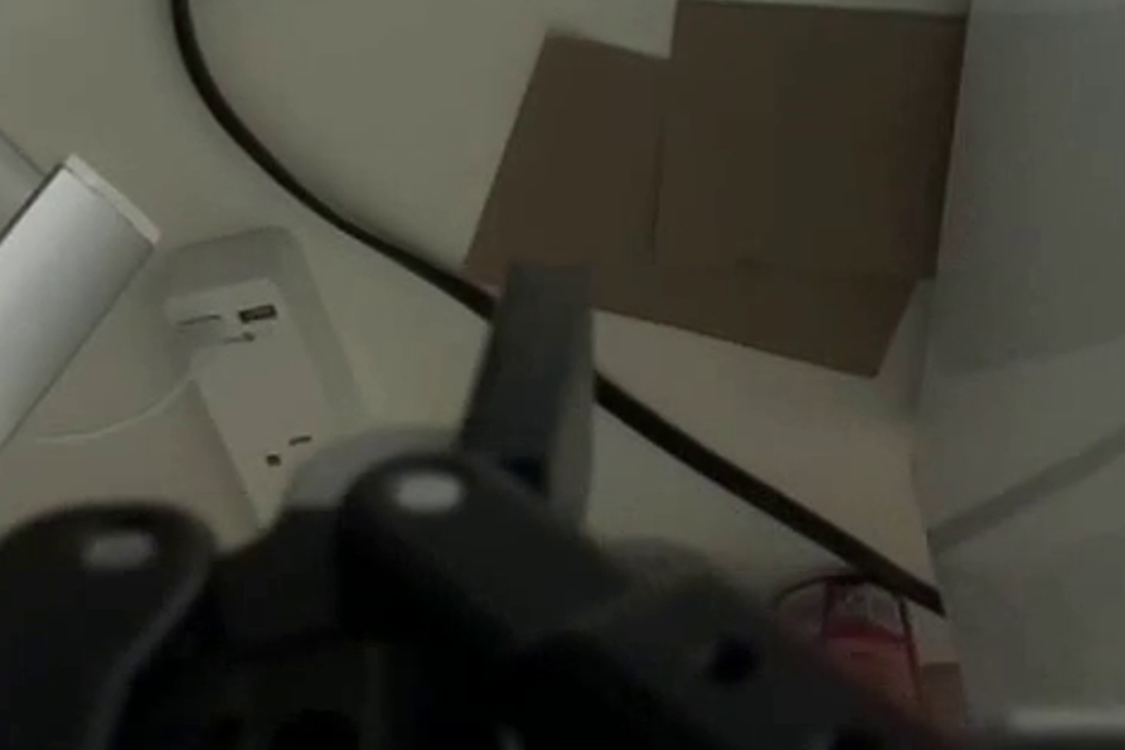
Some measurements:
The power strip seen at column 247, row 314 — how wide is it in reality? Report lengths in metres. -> Approximately 0.052 m.
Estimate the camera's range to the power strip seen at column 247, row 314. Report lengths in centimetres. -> It's 61.0 cm away.
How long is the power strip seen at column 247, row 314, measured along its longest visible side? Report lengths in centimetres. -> It comes to about 8.8 cm.
